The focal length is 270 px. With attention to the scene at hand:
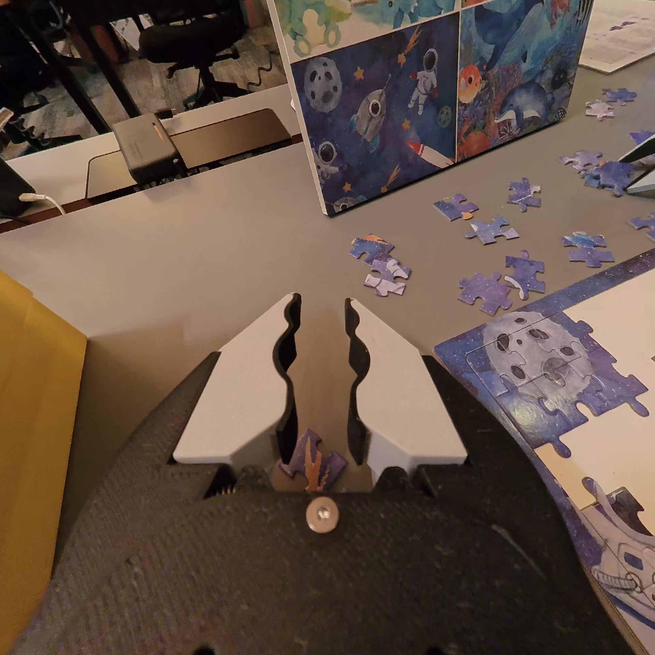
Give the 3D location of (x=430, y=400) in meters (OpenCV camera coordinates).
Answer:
(0.029, 0.021, 0.078)

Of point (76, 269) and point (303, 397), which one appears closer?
point (303, 397)

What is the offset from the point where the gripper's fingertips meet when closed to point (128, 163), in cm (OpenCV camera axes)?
(-22.5, -17.2, 15.9)

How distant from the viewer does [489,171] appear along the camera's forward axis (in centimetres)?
28.0

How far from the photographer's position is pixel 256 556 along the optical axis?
4.5 cm

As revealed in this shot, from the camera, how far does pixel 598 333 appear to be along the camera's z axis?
0.601ft

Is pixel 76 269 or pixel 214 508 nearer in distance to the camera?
pixel 214 508

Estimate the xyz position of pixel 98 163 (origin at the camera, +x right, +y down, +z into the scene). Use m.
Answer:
(-0.298, -0.214, 0.358)

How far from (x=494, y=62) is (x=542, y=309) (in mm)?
233

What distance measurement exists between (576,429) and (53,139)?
8.467 ft

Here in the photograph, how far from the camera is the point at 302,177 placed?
305 mm

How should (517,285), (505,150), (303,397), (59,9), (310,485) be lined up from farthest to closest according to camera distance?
(59,9) > (505,150) > (517,285) > (303,397) > (310,485)

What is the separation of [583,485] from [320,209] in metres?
0.279

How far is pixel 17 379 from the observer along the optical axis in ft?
0.495

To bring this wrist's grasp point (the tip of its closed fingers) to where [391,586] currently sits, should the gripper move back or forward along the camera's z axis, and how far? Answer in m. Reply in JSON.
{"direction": "back", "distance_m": 0.111}

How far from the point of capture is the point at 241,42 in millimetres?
2722

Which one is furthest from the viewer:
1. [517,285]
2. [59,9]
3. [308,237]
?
[59,9]

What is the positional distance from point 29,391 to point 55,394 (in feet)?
0.059

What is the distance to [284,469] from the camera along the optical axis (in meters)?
0.160

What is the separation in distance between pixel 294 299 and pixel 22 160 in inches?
20.78

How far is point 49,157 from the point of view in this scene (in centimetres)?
38.0

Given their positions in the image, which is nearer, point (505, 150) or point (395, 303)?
point (395, 303)

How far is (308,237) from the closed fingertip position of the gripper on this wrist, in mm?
126

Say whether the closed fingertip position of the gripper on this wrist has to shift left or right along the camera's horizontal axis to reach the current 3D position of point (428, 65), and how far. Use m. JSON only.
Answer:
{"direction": "right", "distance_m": 0.084}

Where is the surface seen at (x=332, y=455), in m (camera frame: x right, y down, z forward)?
(0.003, 0.075, 0.162)

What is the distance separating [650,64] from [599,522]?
566 millimetres

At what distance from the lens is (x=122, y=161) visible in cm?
35.4
